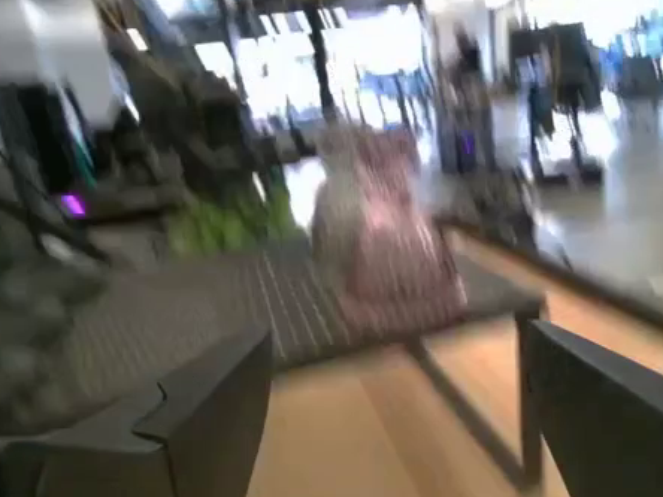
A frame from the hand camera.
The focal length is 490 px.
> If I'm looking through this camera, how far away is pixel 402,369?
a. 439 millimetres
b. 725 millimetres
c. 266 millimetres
a
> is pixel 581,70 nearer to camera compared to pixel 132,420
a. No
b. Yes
a
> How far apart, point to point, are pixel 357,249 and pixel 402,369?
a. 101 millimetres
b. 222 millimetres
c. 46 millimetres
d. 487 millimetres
b
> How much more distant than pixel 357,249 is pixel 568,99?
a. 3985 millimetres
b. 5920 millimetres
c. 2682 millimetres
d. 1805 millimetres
a
